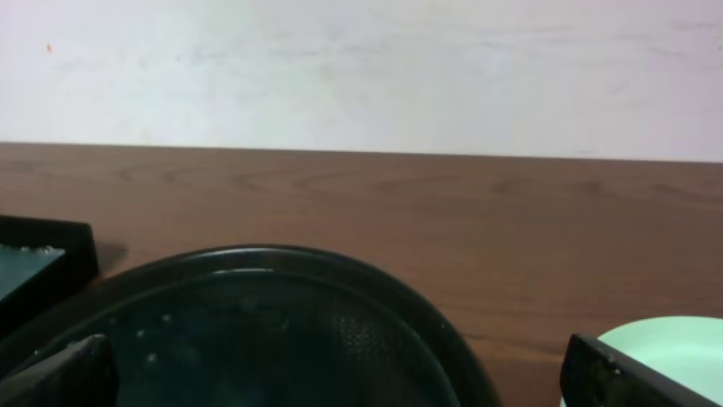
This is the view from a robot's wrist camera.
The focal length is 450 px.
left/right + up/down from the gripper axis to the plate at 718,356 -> Right by 23.0 cm / down by 11.9 cm
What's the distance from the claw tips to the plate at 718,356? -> Roughly 29.3 cm
